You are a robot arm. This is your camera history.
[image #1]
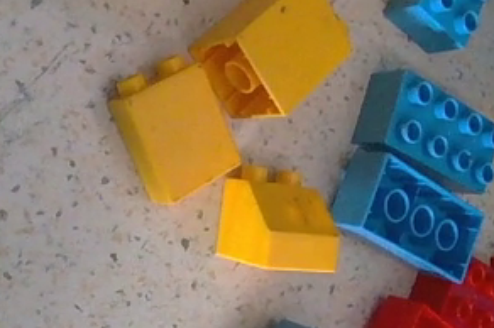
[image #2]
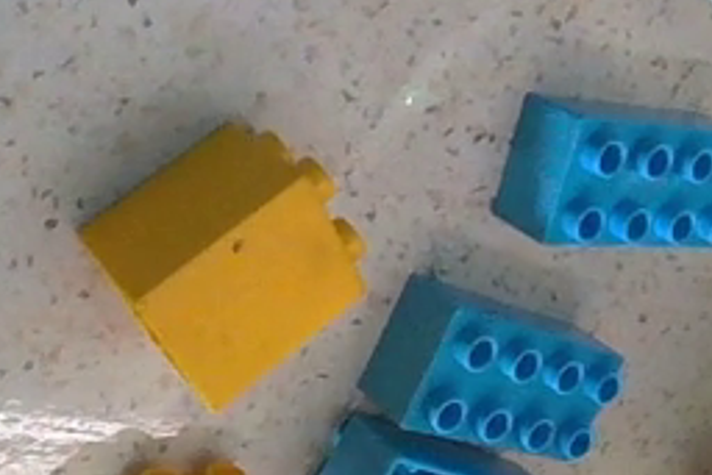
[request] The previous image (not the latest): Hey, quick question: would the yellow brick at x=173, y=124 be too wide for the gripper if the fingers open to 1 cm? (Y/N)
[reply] Y.
